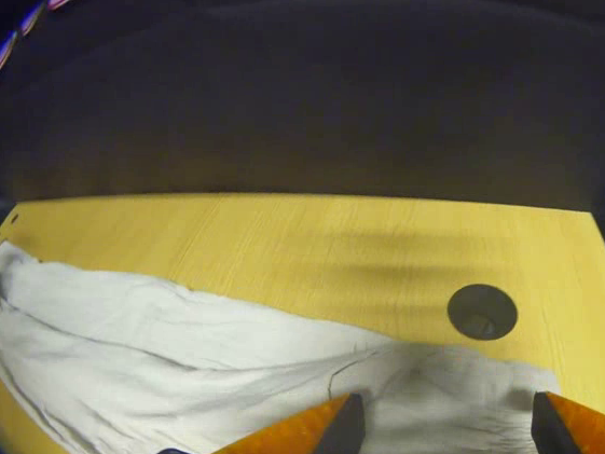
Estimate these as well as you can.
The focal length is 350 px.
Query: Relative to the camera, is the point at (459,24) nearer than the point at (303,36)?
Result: yes
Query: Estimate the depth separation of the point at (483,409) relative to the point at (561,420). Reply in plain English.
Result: Roughly 3.1 inches farther from the camera.
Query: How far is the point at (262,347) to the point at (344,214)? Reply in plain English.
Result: Estimated: 6.2 inches.
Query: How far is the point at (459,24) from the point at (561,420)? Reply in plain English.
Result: Just about 9.1 inches.
